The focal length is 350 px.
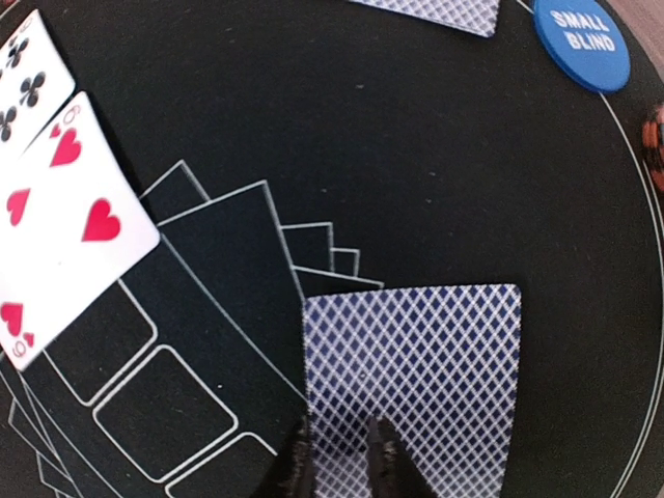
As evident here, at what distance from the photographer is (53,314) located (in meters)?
0.089

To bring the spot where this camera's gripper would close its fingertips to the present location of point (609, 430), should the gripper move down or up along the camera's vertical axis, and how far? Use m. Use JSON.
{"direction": "down", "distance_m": 0.020}

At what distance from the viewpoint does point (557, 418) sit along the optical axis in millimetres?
98

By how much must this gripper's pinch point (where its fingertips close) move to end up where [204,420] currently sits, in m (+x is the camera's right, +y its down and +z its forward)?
(-0.041, -0.002, 0.000)

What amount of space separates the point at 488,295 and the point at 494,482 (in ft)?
0.221

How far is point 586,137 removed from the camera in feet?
0.322

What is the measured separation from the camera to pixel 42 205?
8.8cm

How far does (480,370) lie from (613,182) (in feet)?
0.275

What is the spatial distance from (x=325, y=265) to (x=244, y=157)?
0.037m

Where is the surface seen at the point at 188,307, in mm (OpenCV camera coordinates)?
(-42, 17, 92)

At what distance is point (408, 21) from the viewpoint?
0.095 meters

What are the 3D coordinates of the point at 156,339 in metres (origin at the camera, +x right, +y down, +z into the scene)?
(-0.053, 0.027, 0.091)

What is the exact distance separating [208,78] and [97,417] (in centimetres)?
11.6

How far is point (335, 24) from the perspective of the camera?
94mm

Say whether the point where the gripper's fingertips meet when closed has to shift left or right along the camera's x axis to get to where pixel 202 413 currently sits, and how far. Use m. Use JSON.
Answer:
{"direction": "left", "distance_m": 0.042}

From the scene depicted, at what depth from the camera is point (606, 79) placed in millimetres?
95

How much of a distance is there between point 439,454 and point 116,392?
102mm

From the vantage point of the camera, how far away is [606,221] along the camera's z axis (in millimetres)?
99

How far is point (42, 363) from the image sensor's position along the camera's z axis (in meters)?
0.089

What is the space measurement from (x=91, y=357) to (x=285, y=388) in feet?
0.211

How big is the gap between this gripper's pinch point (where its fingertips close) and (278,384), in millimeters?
24

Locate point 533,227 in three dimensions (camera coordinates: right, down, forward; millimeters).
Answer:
(60, -6, 97)
